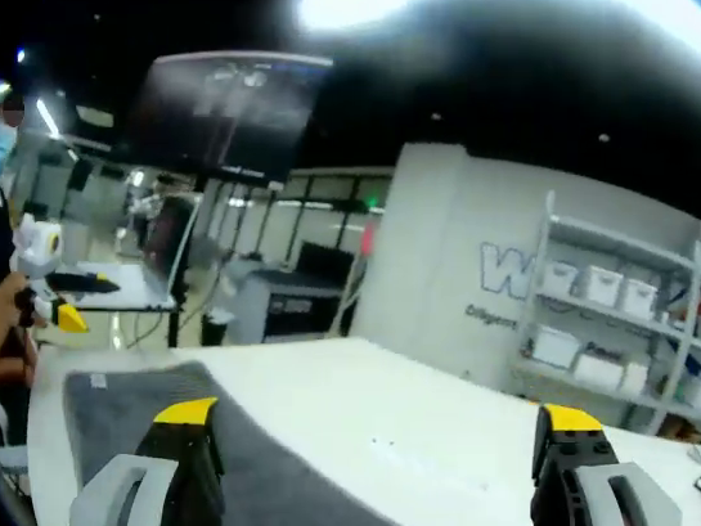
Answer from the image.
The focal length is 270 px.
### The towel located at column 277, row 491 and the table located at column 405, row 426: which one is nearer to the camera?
the towel

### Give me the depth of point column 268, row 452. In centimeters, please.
Maybe 33.4 centimeters.

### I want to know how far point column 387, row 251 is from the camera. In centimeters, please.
283.9 centimeters from the camera.

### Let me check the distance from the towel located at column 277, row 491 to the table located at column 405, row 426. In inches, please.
~13.7 inches

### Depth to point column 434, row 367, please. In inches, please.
About 99.3 inches from the camera.

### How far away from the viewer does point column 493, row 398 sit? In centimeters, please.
About 75.7 centimeters.

